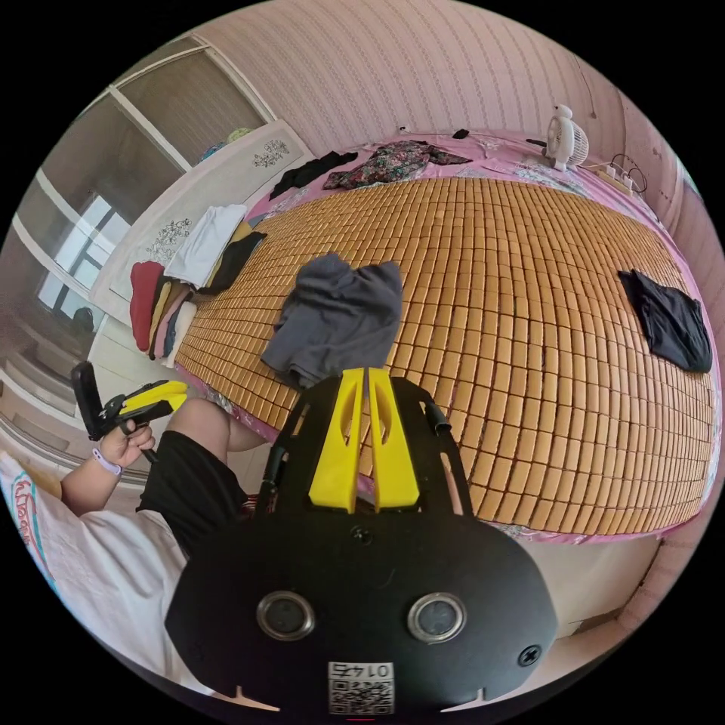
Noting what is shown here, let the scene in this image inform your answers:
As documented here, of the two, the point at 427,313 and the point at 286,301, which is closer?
the point at 427,313

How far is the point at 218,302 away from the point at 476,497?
2.774 ft

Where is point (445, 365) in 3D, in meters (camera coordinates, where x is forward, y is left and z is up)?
(0.262, -0.110, 0.005)

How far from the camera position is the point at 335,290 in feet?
1.19

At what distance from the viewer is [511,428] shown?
0.669ft

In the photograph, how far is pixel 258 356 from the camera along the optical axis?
40.8 cm

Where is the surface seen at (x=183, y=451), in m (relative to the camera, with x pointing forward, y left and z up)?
(0.326, 0.362, -0.169)

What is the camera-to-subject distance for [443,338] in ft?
0.91

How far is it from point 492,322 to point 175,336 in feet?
3.26

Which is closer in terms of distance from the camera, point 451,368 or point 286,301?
point 451,368

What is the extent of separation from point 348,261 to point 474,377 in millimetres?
350

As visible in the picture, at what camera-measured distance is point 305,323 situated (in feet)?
1.23

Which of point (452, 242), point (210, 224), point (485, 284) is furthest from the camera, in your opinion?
point (210, 224)

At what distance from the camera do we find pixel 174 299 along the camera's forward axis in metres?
0.58

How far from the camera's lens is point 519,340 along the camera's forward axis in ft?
0.77

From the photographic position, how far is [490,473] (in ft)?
0.64

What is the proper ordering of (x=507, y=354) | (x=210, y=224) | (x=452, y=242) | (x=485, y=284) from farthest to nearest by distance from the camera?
1. (x=210, y=224)
2. (x=452, y=242)
3. (x=485, y=284)
4. (x=507, y=354)

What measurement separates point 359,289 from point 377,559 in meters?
0.36

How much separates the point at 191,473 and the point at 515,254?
0.71 m

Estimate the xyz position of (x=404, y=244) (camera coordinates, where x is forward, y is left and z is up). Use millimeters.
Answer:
(390, -91, 258)

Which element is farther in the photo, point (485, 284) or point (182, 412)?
point (182, 412)

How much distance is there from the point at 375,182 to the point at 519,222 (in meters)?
0.52

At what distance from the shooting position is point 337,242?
18.77 inches
